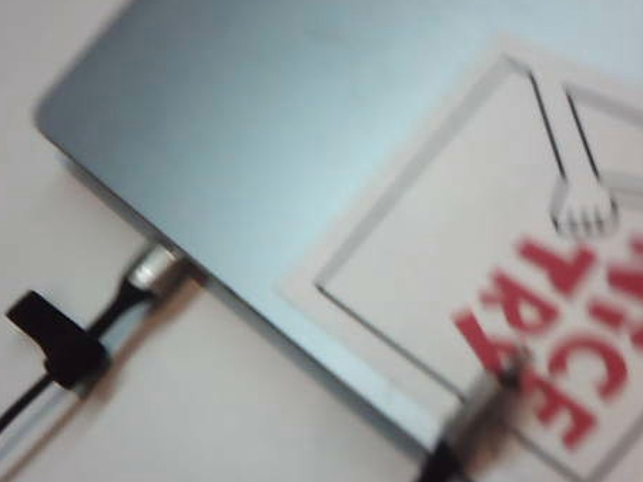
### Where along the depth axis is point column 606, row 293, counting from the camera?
139 millimeters.

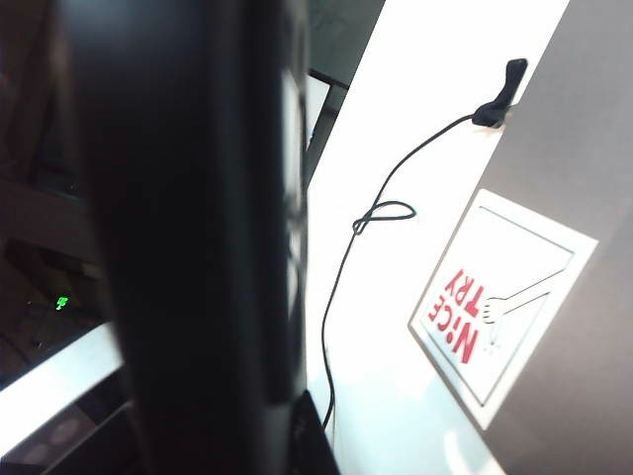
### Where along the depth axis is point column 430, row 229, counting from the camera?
342 millimeters.

